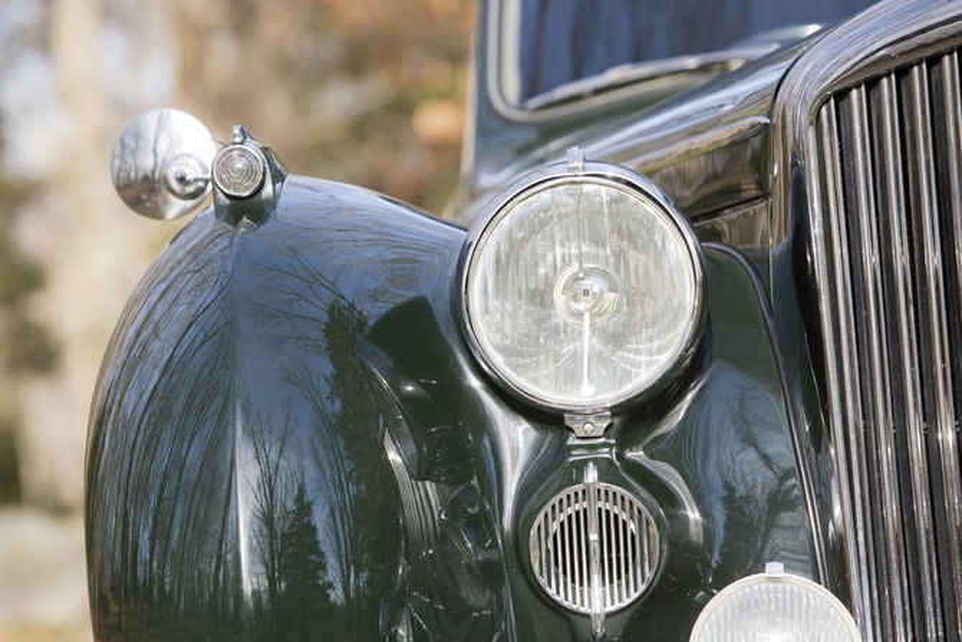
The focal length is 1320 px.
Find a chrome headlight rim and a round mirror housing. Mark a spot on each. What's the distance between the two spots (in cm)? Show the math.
Chrome headlight rim: pixel (639, 193), depth ≈ 124.9 cm
Round mirror housing: pixel (162, 164), depth ≈ 145.4 cm
Offset across the image ≈ 50.2 cm
Depth offset = 145.4 - 124.9 = 20.5 cm
Straight-line distance = √(offset across the image² + depth offset²) = √(50.2² + 20.5²) = 54.2 cm
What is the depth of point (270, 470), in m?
1.22
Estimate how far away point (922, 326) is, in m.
1.26
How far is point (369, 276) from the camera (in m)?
1.34
